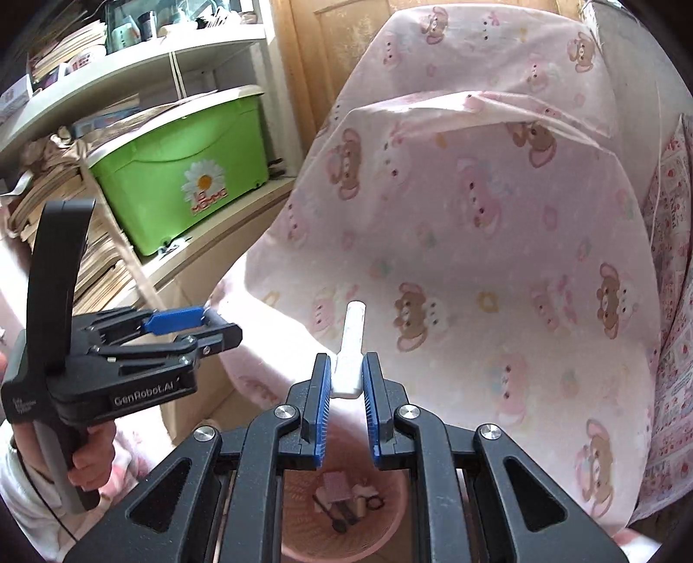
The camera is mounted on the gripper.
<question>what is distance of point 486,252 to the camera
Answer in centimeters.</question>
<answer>27.5 cm.</answer>
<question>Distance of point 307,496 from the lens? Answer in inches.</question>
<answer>18.2 in.</answer>
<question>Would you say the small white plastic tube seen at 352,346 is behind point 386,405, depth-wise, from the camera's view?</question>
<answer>Yes.</answer>
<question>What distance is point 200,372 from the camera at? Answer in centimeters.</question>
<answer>59.3 cm.</answer>
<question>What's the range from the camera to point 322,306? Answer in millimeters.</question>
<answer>315 mm.</answer>
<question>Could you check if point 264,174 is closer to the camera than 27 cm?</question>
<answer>No.</answer>
